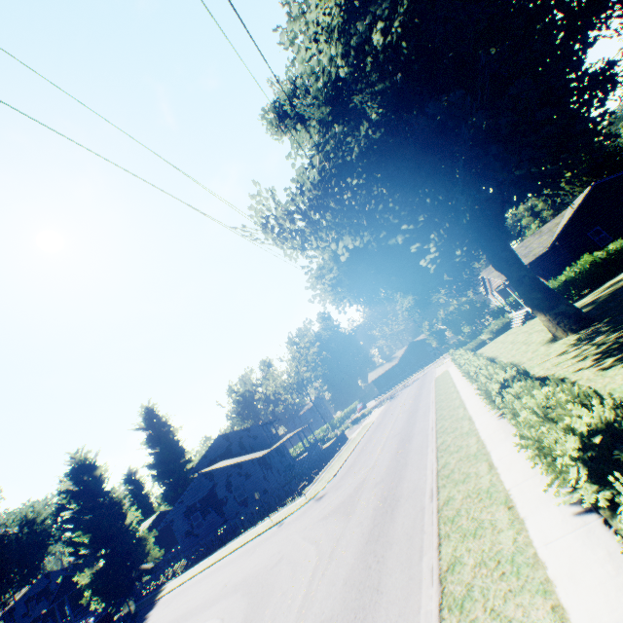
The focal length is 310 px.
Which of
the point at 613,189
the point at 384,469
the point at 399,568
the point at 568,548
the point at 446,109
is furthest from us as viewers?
the point at 613,189

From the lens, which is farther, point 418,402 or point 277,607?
point 418,402

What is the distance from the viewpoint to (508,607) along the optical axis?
4660 millimetres

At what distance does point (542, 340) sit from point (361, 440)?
18512 mm

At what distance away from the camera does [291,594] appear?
392 inches

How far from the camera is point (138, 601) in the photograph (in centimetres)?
2892

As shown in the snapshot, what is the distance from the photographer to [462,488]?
8.84 m

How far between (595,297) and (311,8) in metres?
23.8

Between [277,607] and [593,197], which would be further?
[593,197]

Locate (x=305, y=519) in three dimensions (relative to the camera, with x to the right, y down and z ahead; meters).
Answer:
(-0.35, 11.54, 17.30)

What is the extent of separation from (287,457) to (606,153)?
2247 inches

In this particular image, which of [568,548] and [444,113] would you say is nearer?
[568,548]

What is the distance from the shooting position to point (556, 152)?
1012cm

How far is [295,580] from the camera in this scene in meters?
10.7

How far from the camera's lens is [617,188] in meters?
26.9

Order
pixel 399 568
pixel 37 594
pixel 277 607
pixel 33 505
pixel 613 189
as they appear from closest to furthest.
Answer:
pixel 399 568 → pixel 277 607 → pixel 613 189 → pixel 33 505 → pixel 37 594

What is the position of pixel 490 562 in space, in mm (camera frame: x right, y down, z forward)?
(3270, 4589, 5703)

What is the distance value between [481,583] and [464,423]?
375 inches

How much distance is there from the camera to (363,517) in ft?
39.4

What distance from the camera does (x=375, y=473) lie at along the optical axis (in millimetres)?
16594

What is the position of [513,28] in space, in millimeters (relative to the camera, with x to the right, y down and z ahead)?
(9402, -13163, 14500)

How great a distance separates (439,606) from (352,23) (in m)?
15.1

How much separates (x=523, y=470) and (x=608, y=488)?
2870 millimetres
